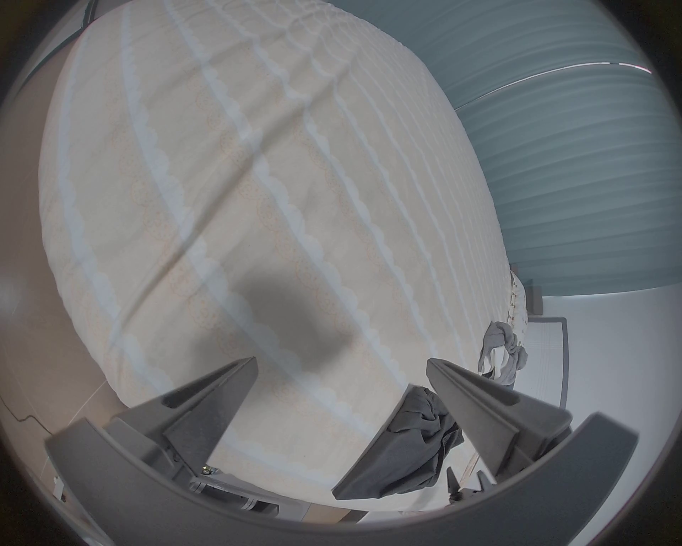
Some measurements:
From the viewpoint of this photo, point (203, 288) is 10 cm away.
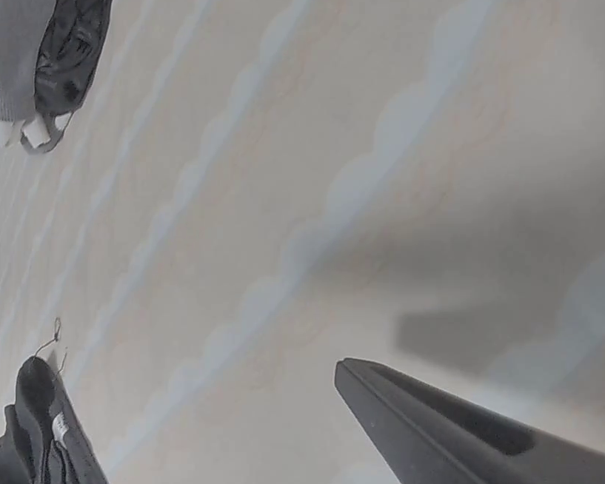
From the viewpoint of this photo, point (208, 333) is 17 cm away.
